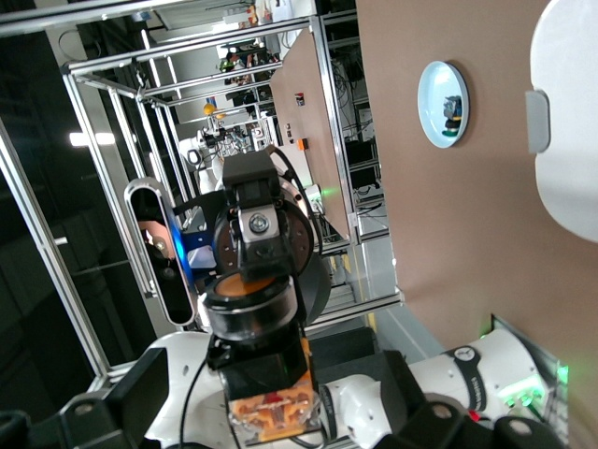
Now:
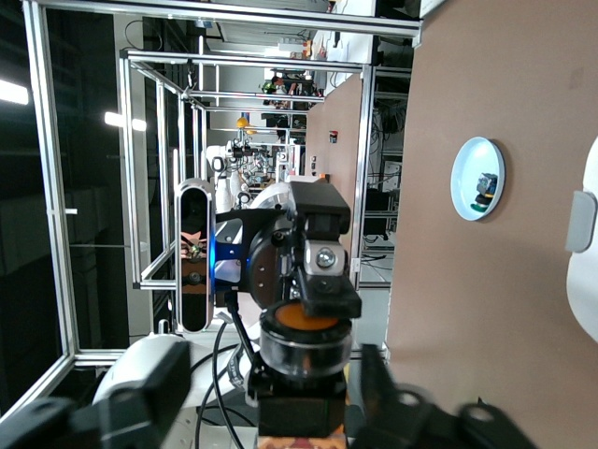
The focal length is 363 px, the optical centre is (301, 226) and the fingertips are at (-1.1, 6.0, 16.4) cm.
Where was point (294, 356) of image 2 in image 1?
[240, 322]
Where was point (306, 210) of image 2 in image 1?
[233, 182]
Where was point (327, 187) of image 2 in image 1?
[260, 153]
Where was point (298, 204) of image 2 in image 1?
[225, 178]
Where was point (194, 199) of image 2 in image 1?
[145, 199]
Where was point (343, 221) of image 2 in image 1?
[272, 183]
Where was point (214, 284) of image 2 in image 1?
[191, 275]
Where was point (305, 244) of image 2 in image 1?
[238, 215]
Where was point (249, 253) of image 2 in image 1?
[214, 237]
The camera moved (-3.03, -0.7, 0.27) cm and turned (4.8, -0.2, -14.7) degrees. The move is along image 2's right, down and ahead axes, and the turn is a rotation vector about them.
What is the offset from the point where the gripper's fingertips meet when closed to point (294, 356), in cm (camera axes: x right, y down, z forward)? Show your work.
Same point in image 1: (240, 322)
Lens distortion: small
Corrected for the turn = (240, 322) rotated by (-4.8, 0.2, 14.7) degrees = (213, 336)
Parallax in x = 213 - 294 = -81 px
Pixels from centre = 213 - 301 = -88 px
Depth = (focal length · move right - pixels from centre · move ahead) / parallax = (363 · (-3.03) - (-88) · 0.27) / (-81) = (-1099.89 - (-23.76)) / (-81) = -1076.13 / (-81) = 13.3 cm
Right of the camera = (x - centre x) · depth / focal length = (294 - 301) · 13.3 / 363 = -0.3 cm
Down from the camera = (y - centre y) · depth / focal length = (356 - 226) · 13.3 / 363 = 4.8 cm
Offset = (right, down, depth) - fingertips = (-0.3, 4.8, 13.3) - (-1.1, 6.0, 16.4) = (0.8, -1.2, -3.1) cm
Would the fingertips close on that exact spot? maybe
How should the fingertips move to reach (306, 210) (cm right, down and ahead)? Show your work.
Same point in image 1: (233, 182)
Lens distortion: small
Corrected for the turn = (233, 182) rotated by (-4.8, 0.2, 14.7) degrees = (244, 197)
Parallax in x = 244 - 306 = -62 px
Pixels from centre = 244 - 301 = -57 px
Depth = (focal length · move right - pixels from centre · move ahead) / parallax = (363 · (-3.03) - (-57) · 0.27) / (-62) = (-1099.89 - (-15.39)) / (-62) = -1084.5 / (-62) = 17.5 cm
Right of the camera = (x - centre x) · depth / focal length = (306 - 301) · 17.5 / 363 = 0.2 cm
Down from the camera = (y - centre y) · depth / focal length = (210 - 226) · 17.5 / 363 = -0.8 cm
Offset = (right, down, depth) - fingertips = (0.2, -0.8, 17.5) - (-1.1, 6.0, 16.4) = (1.3, -6.8, 1.1) cm
Would the fingertips close on that exact spot? no
